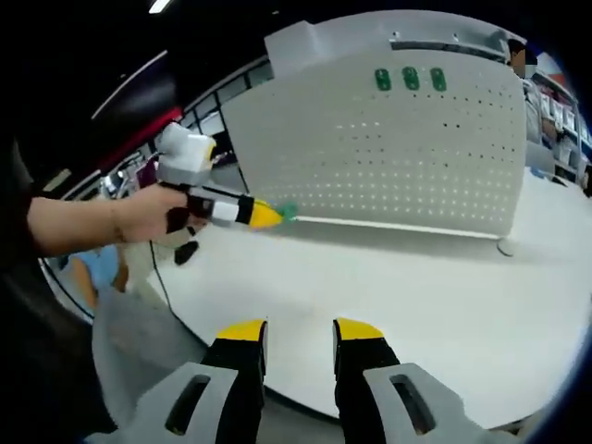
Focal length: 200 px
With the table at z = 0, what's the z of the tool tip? about 14.7cm
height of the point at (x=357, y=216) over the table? about 2.3cm
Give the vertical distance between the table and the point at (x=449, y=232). about 0.0cm
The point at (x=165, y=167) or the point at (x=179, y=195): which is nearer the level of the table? the point at (x=179, y=195)
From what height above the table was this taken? about 26.1cm
